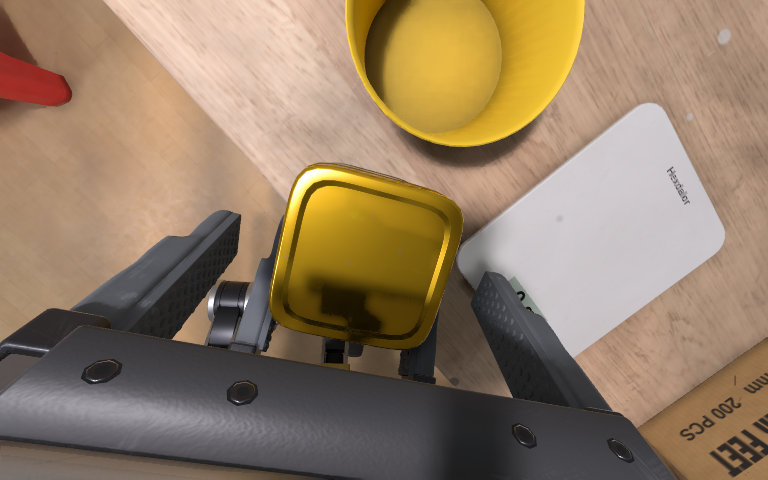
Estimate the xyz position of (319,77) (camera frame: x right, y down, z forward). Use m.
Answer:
(-0.052, -0.130, 0.267)

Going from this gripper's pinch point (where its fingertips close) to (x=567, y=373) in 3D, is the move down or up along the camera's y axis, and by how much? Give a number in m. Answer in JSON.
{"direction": "down", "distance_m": 0.030}

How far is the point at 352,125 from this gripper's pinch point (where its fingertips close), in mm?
166

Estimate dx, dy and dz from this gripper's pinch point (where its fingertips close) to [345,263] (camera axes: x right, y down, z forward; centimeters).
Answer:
(-0.8, 0.0, -0.7)

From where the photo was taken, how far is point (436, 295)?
0.152 metres

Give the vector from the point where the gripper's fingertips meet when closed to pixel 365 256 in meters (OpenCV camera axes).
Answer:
(0.001, -0.003, -0.007)

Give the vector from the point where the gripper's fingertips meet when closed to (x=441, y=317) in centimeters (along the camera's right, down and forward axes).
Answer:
(6.5, 6.6, 17.6)

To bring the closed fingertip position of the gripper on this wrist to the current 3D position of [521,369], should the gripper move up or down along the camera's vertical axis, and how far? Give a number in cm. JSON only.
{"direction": "down", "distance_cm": 3.4}

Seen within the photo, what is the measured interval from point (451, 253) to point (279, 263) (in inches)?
2.94

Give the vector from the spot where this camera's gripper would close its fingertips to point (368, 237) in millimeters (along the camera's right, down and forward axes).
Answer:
(2, -11, -9)

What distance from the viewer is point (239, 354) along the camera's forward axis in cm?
6.0

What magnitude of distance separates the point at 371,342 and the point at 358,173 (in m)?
0.077

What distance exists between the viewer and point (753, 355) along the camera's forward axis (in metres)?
0.367

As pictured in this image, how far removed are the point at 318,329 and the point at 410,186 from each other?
0.076 metres

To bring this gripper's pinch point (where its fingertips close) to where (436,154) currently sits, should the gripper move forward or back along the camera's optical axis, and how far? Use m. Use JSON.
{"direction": "forward", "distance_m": 0.138}

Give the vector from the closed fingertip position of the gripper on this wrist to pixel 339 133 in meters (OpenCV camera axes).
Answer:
(-0.029, -0.099, 0.127)

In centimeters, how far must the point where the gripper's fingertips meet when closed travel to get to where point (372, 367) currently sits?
128.5

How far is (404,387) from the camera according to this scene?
6.4 centimetres

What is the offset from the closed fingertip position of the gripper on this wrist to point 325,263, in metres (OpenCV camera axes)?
(-0.017, 0.000, -0.008)

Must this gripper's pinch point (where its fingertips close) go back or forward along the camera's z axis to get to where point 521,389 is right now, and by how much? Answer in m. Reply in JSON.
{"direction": "back", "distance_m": 0.041}
